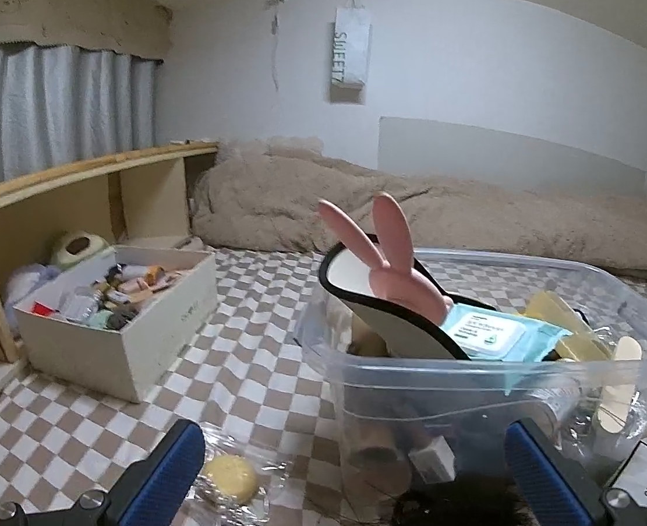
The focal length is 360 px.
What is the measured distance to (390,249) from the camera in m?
0.251

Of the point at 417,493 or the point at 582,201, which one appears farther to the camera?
the point at 582,201

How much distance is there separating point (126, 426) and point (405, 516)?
353mm

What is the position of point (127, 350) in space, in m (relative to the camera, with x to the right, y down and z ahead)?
(-0.249, 0.101, 0.395)

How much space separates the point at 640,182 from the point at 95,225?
2.030 m

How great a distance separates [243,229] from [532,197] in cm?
89.3

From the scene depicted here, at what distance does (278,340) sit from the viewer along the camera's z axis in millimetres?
600

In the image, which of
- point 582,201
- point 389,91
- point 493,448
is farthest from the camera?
point 389,91

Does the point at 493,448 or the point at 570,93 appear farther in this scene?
the point at 570,93

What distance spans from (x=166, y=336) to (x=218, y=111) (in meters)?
1.037

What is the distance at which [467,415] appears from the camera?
22.9cm

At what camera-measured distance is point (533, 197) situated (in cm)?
100.3

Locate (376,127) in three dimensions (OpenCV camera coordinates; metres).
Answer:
(0.178, -0.487, 1.205)

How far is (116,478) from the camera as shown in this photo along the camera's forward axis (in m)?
0.294

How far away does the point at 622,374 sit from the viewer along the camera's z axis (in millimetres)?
183

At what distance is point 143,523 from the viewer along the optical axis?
0.062 m

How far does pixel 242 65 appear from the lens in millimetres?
1182

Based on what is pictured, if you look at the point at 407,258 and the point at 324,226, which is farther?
the point at 324,226

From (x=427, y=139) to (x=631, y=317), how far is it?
101.3 cm

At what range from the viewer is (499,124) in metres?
1.128

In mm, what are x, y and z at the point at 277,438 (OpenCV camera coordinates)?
(-59, 208, 393)

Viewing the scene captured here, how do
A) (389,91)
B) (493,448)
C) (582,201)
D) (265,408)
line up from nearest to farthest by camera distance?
(493,448) < (265,408) < (582,201) < (389,91)

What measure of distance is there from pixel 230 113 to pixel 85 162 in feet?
2.481
